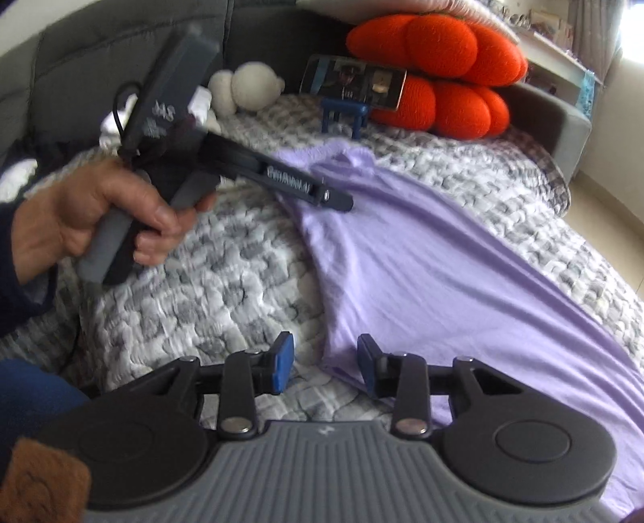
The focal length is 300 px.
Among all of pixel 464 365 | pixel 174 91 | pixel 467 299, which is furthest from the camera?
pixel 467 299

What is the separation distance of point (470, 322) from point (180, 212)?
0.691 feet

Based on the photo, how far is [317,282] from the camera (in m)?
0.207

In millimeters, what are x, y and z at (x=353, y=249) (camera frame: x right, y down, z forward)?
(22, -13, 217)

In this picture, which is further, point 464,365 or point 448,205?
point 448,205

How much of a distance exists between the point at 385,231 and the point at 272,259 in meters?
0.092

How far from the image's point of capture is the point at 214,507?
0.032 m

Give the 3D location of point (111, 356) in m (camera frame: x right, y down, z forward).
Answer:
(-0.145, 0.061, 0.161)

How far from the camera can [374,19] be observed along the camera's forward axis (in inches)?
15.86

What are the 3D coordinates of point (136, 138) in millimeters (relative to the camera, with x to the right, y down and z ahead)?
(-99, -68, 125)

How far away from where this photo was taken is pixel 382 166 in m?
0.311

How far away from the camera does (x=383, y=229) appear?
23.6 centimetres

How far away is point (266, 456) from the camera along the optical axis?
45 millimetres

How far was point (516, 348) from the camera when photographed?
0.161 metres

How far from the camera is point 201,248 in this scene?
229 millimetres

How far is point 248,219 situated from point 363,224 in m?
0.101

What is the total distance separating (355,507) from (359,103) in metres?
0.475

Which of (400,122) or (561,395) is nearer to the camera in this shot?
(561,395)

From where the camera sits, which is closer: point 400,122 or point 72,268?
point 72,268

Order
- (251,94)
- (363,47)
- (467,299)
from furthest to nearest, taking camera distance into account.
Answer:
(251,94) → (363,47) → (467,299)

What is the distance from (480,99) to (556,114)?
0.605 ft

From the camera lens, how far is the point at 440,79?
439 millimetres

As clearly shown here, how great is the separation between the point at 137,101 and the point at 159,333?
0.142m
